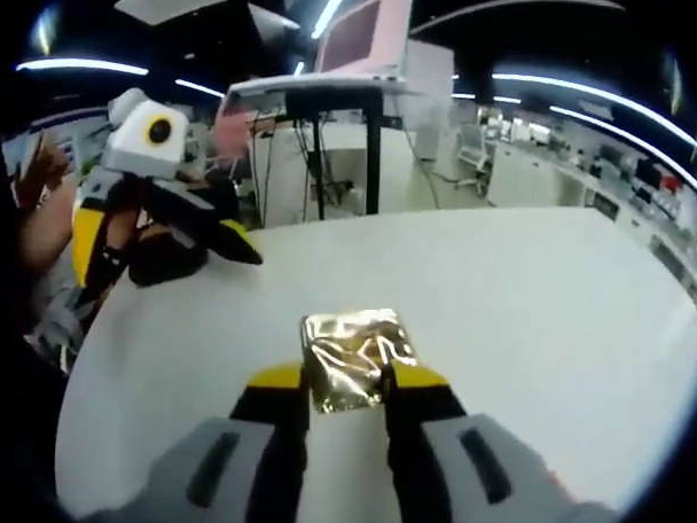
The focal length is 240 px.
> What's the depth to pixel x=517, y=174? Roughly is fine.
Pixel x=517, y=174 sits 198 centimeters from the camera.
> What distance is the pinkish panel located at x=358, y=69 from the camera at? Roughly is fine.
The distance between the camera and the pinkish panel located at x=358, y=69 comes out to 35 centimeters.
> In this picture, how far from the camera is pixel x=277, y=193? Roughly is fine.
From the lens, pixel x=277, y=193 is about 157 centimeters away.
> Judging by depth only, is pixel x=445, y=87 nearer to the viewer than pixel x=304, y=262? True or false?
False
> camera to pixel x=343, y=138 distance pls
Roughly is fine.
Pixel x=343, y=138 is at a depth of 158 centimeters.
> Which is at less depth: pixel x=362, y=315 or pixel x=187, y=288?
Between pixel x=187, y=288 and pixel x=362, y=315, the nearer to the camera turns out to be pixel x=362, y=315.
